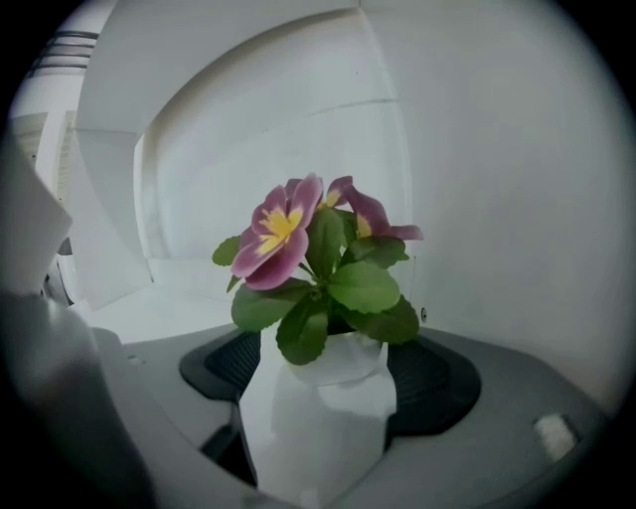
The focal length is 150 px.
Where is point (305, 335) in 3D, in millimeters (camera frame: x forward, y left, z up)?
(63, 7, -38)

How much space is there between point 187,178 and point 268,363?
1.237 feet

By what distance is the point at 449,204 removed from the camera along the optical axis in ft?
0.336

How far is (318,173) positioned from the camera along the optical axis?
18.0cm

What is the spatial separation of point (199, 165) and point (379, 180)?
1.065ft

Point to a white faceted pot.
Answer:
(319, 419)

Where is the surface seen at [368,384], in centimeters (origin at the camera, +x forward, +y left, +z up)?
(11.9, -4.8, -13.4)

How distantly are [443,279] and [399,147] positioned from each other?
15.6cm

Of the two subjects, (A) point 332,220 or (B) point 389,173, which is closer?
(A) point 332,220

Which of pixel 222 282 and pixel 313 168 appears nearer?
pixel 313 168

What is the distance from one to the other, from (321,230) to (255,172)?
19.9cm

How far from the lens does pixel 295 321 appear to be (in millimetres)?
64

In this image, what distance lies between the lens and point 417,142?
115mm

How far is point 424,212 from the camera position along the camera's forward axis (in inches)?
5.44

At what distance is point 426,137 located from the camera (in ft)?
0.320

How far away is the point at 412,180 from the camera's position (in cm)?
14.4

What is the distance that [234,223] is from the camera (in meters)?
0.237

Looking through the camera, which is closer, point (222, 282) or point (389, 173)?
point (389, 173)
